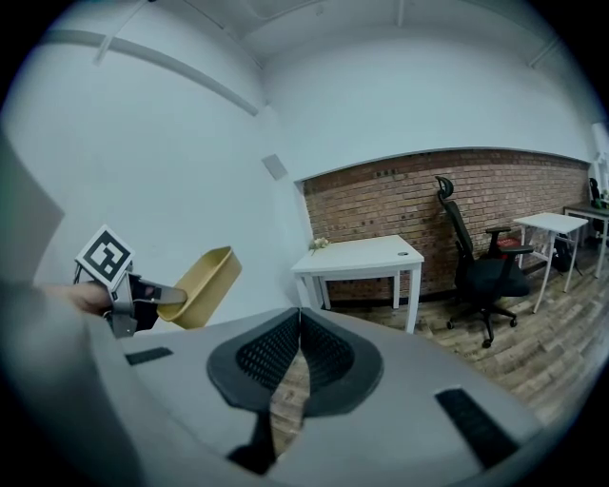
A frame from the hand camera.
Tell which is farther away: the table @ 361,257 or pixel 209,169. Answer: table @ 361,257
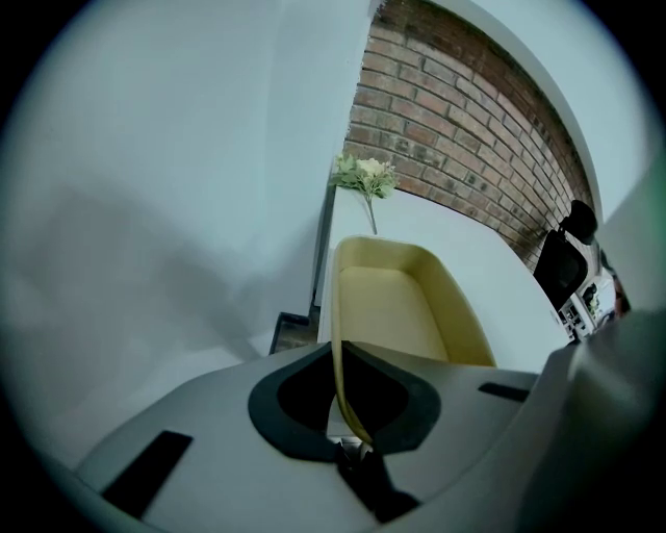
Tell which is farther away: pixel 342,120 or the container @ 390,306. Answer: pixel 342,120
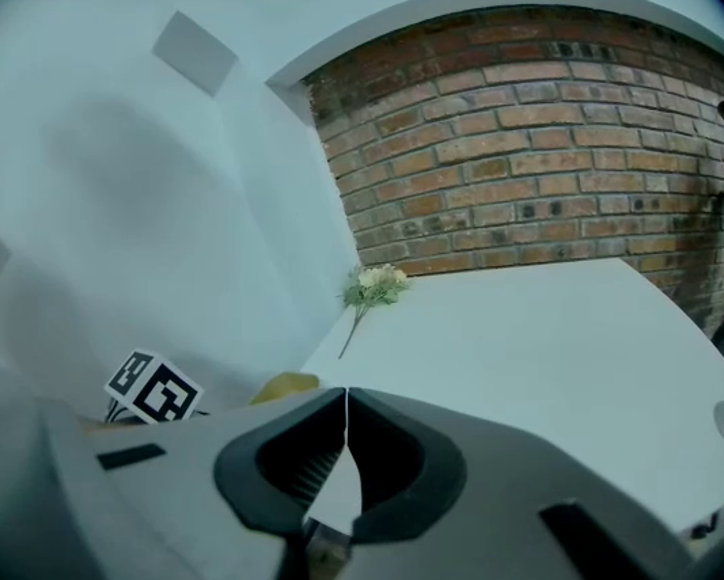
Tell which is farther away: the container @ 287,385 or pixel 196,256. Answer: pixel 196,256
